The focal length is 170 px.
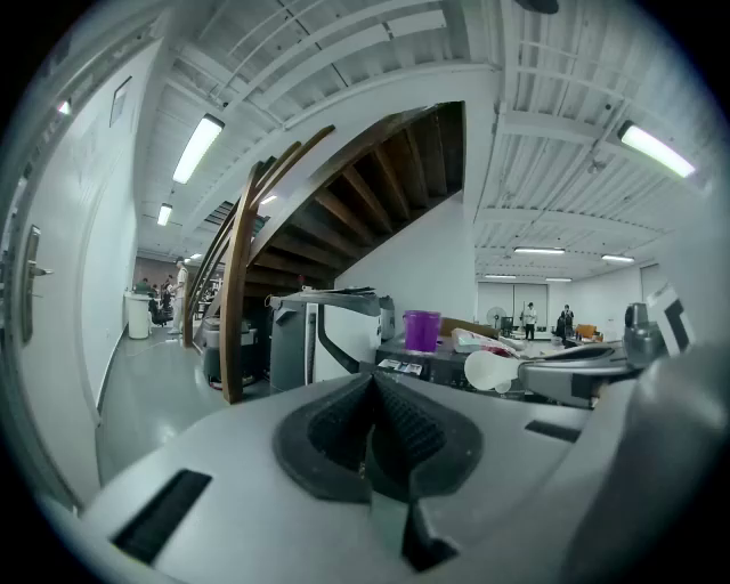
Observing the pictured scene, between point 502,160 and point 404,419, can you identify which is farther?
point 502,160

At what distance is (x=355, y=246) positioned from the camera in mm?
2137

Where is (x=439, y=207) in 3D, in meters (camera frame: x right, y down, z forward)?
(0.886, -1.038, 1.930)

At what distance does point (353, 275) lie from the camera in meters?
2.313

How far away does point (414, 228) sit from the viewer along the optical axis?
79.95 inches

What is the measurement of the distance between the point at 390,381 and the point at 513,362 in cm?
14.7

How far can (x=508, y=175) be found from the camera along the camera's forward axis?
144.9 centimetres

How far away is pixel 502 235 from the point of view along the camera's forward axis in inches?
114.89

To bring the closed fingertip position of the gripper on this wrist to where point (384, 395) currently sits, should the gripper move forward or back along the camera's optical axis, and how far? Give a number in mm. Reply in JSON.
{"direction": "back", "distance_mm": 19}

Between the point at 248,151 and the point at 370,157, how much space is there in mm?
1488

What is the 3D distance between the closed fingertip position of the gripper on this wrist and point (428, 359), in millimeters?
568

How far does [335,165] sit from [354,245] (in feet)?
3.701

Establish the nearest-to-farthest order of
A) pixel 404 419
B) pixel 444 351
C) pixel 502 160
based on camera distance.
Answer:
pixel 404 419
pixel 444 351
pixel 502 160

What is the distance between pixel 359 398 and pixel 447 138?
75.26 inches

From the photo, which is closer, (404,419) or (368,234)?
(404,419)

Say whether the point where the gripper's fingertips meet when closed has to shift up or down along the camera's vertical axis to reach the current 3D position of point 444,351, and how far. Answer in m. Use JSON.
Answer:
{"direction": "down", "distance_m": 0.206}

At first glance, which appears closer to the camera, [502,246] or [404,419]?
[404,419]

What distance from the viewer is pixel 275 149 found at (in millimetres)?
1256

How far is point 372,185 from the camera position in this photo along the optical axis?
141.7 cm

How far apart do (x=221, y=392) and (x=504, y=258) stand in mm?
5519

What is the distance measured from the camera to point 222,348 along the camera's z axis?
3.931 feet

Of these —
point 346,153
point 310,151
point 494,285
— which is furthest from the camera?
point 494,285

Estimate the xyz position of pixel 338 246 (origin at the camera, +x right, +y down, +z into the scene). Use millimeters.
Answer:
(-326, -473, 1821)

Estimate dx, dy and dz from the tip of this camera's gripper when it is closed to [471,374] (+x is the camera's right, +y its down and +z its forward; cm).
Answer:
(11.7, 4.9, 6.8)

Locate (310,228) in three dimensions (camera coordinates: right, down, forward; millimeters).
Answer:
(-505, -545, 1427)

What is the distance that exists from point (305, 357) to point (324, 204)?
3.628ft

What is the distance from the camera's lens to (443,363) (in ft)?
1.851
